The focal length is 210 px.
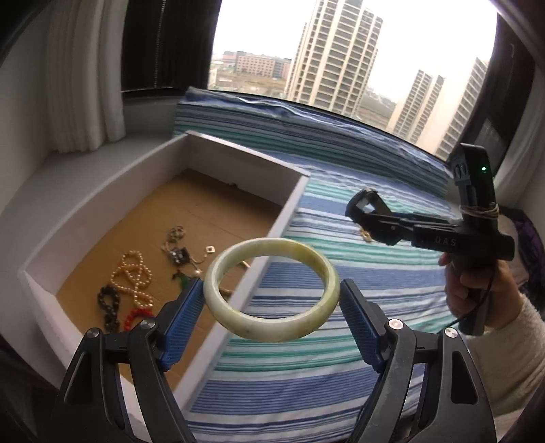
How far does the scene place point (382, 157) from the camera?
0.701m

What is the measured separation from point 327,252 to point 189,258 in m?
0.267

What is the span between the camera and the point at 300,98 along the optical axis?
72.1 cm

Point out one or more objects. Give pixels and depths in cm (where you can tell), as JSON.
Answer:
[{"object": "pale green bangle", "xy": [271, 290]}, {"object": "box", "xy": [293, 204], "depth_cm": 34.0}]

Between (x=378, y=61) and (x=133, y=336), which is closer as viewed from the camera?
(x=133, y=336)

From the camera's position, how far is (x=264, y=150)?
0.663m

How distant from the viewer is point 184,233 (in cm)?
37.1

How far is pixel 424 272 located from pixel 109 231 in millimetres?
741

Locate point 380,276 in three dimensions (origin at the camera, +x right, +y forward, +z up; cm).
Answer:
(23.9, 40.2, -10.9)

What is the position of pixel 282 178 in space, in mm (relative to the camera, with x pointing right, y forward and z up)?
(25, 435, 100)

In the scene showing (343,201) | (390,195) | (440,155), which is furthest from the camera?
(440,155)

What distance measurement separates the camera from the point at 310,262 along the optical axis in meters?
0.133

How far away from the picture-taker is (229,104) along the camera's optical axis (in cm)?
60.2

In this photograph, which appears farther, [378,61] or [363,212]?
[378,61]

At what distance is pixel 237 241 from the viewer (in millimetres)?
387

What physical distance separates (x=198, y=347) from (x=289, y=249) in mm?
219

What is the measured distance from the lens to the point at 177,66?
0.555 meters

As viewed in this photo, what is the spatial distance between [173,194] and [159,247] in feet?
0.484
